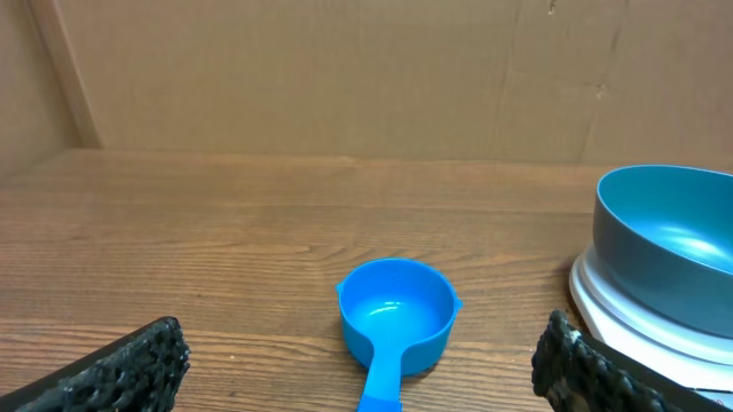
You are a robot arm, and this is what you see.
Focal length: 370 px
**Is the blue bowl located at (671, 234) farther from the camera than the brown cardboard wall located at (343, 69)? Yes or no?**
No

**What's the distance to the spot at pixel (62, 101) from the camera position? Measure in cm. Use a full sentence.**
From the lens, the spot at pixel (62, 101) is about 61.4 cm away.

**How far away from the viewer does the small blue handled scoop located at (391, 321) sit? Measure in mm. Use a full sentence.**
The estimated depth of the small blue handled scoop located at (391, 321) from the camera is 311 mm.

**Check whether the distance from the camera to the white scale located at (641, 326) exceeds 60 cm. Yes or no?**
No

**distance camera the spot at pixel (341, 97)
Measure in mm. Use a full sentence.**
From the lens, the spot at pixel (341, 97) is about 582 mm away.

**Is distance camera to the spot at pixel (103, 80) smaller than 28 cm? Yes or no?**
No

